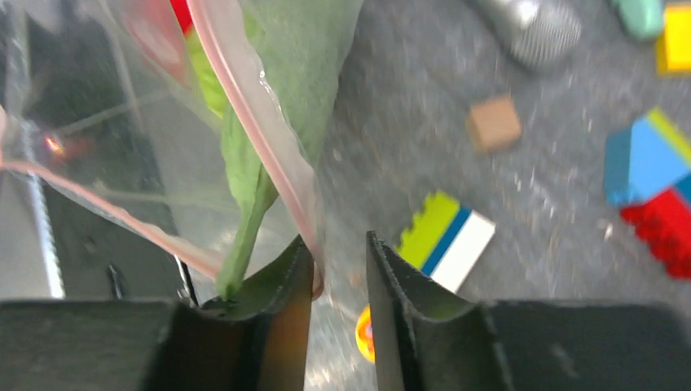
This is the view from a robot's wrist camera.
Depth of the spot at pixel column 629, row 181 from the viewer? A rough figure will do.
241 mm, roughly.

Depth of the spot at pixel column 455, row 191 from the viewer? A rough figure will do.
287 mm, roughly.

Depth of the spot at pixel column 470, row 236 from the viewer? A rough figure will do.
251 mm, roughly.

Depth of the spot at pixel column 588, row 276 from the viewer? A rough figure will do.
263 mm, roughly.

Depth of the spot at pixel column 351, row 73 from the viewer? A rough figure will do.
317 mm, roughly.

